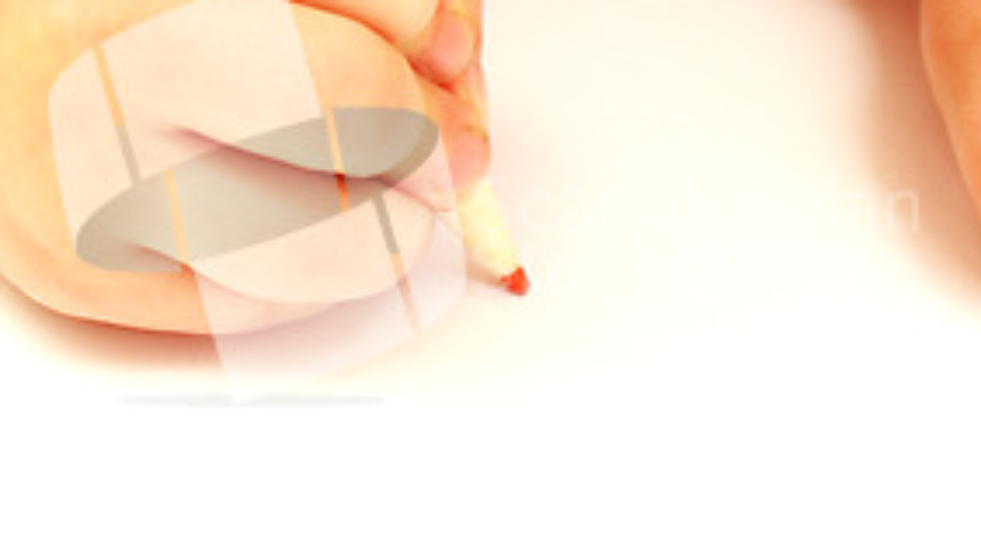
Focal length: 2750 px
The sharpened pencil point is at a depth of 0.315 m.
